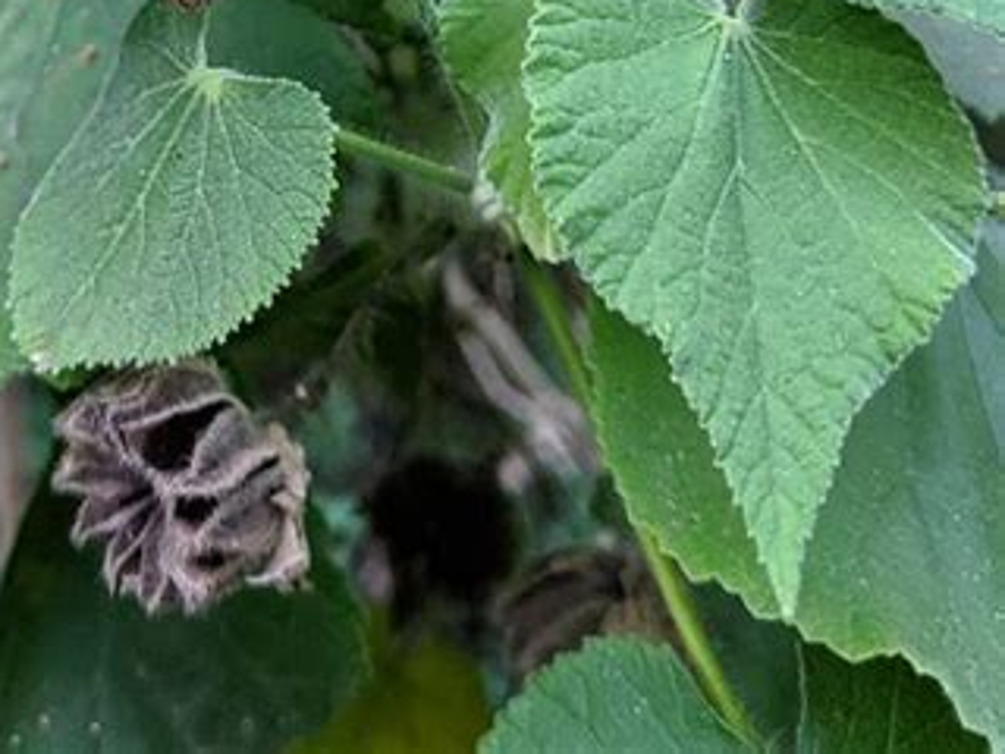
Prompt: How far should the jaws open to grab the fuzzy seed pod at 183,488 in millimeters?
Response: About 16mm

